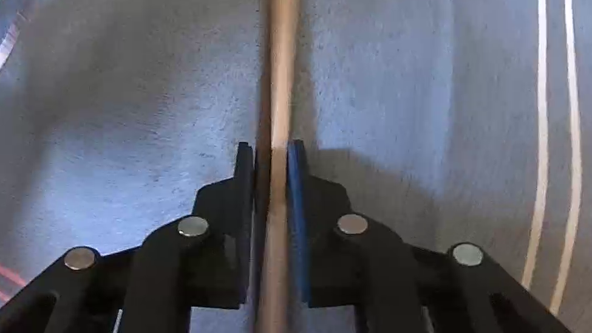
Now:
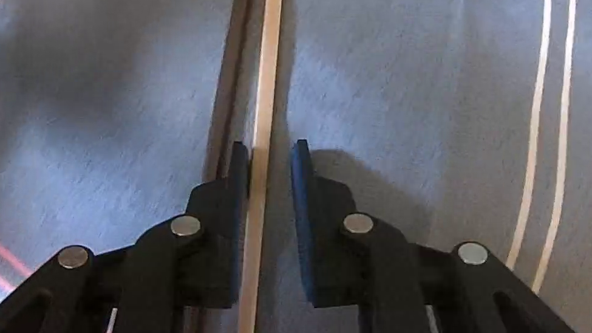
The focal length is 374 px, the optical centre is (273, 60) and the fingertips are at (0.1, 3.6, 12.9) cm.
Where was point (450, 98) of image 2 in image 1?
[449, 90]
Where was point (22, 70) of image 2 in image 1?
[37, 118]
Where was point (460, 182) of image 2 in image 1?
[468, 174]
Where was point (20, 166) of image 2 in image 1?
[42, 210]
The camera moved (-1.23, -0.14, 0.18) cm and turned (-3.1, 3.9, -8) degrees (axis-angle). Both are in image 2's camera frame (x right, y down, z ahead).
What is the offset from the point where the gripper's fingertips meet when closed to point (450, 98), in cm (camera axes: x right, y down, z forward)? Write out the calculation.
In image 1: (449, 90)
Lens distortion: large, but it mostly cancels out here
Without the rotation = (449, 90) rotated by (3.1, -3.9, 8) degrees = (414, 91)
Disparity in x = 414 - 450 = -36 px
Pixels from centre = 414 - 273 = 141 px
Depth = (focal length · move right - pixels from centre · move ahead) / disparity = (374 · (-1.23) - 141 · 0.18) / (-36) = (-460.02 - 25.38) / (-36) = -485.4 / (-36) = 13.5 cm
Right of the camera ≈ 7.0 cm
Down from the camera ≈ 1.5 cm
Offset = (right, down, depth) - fingertips = (7.0, 1.5, 13.5) - (0.1, 3.6, 12.9) = (6.9, -2.1, 0.6) cm
Would the fingertips close on that exact spot? no
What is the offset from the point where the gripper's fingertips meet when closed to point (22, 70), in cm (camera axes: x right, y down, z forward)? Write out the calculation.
In image 1: (37, 118)
Lens distortion: large, but it mostly cancels out here
Without the rotation = (37, 118) rotated by (3.1, -3.9, 8) degrees = (-4, 63)
Disparity in x = -4 - 22 = -26 px
Pixels from centre = -4 - 273 = -277 px
Depth = (focal length · move right - pixels from centre · move ahead) / disparity = (374 · (-1.23) - (-277) · 0.18) / (-26) = (-460.02 - (-49.86)) / (-26) = -410.16 / (-26) = 15.8 cm
Right of the camera ≈ -12.7 cm
Down from the camera ≈ 0.5 cm
Offset = (right, down, depth) - fingertips = (-12.7, 0.5, 15.8) - (0.1, 3.6, 12.9) = (-12.8, -3.1, 2.9) cm
Would the fingertips close on that exact spot? no
